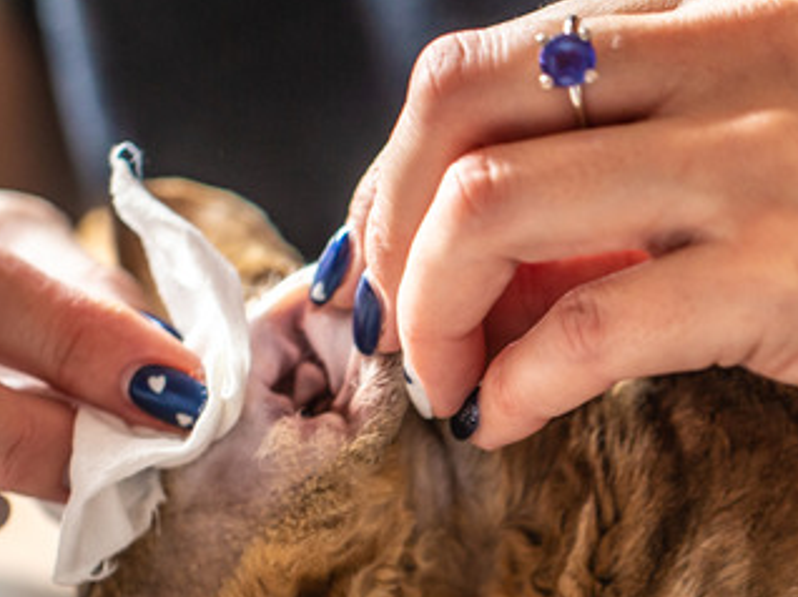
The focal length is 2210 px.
| the cotton wipe depth | 363 millimeters. |
